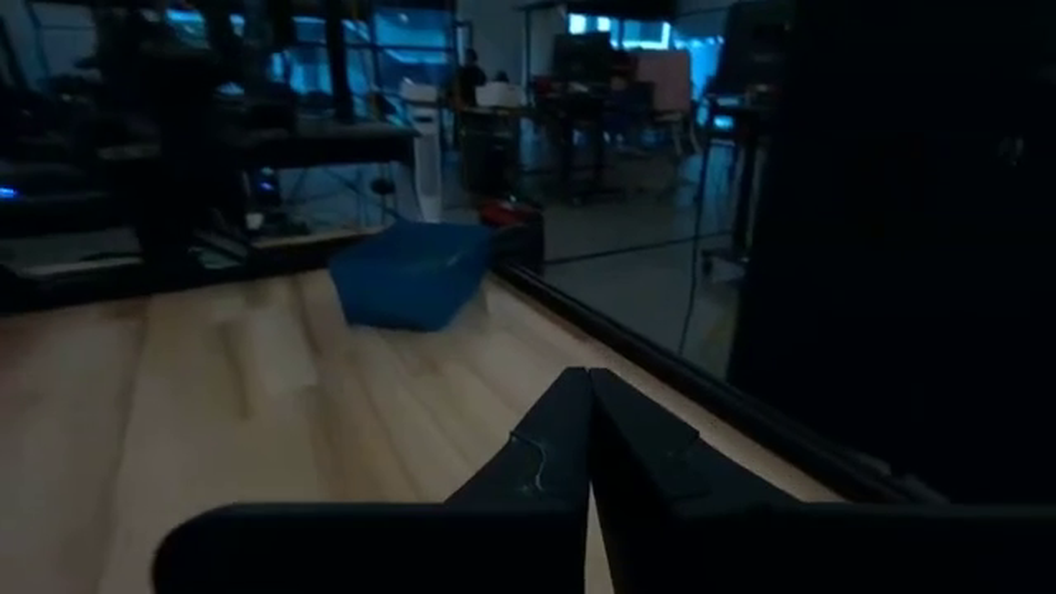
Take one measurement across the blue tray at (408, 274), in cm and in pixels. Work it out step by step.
Real span ≈ 17.0 cm
Opposite edges: (330, 272), (480, 279)
Span in the image = √((480 − 330)² + (279 − 272)²) = 150 px
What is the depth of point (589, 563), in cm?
28.0
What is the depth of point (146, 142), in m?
0.47
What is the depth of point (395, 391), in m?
0.44
